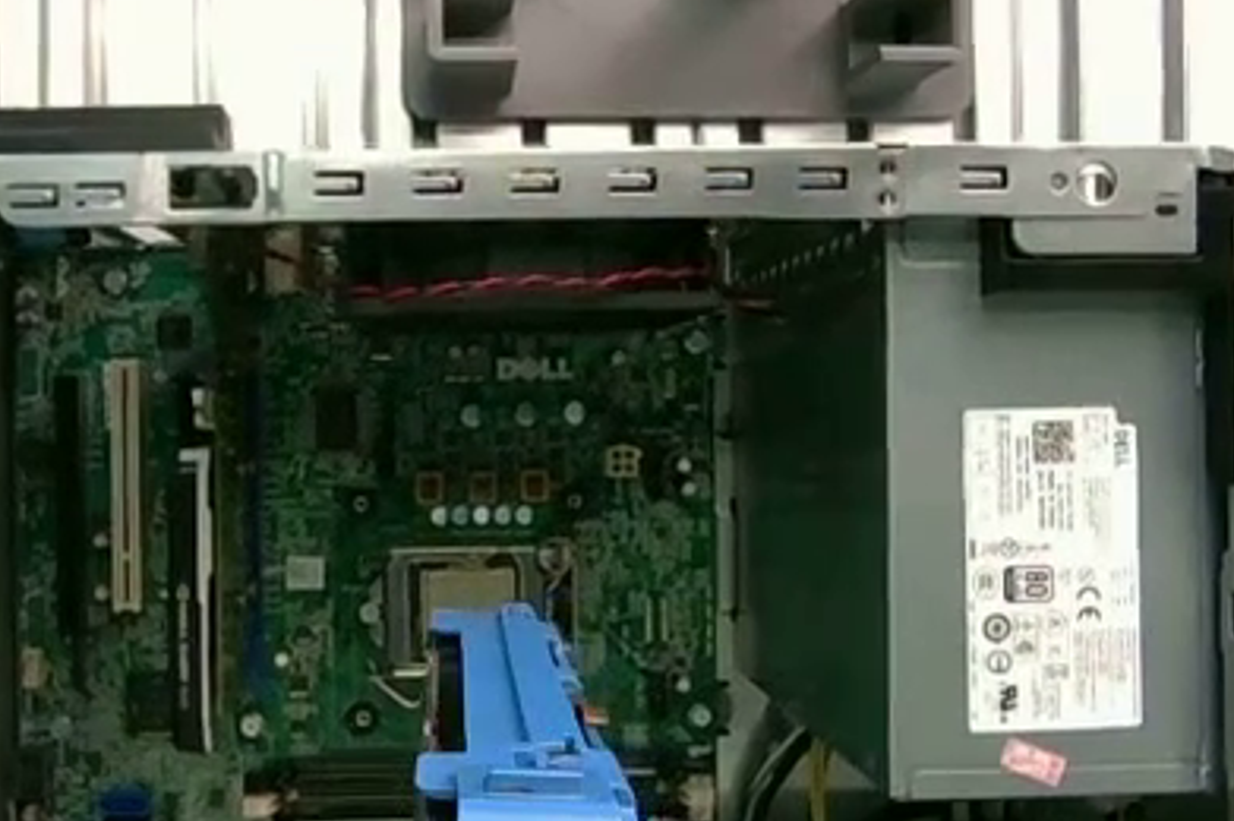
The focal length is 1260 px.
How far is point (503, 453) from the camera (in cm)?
43.6
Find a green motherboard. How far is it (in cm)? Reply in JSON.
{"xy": [446, 434], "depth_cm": 43.6}
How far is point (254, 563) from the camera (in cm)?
42.5
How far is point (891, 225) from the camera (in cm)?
29.8
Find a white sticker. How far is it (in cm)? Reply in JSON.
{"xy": [1014, 497], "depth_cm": 29.9}
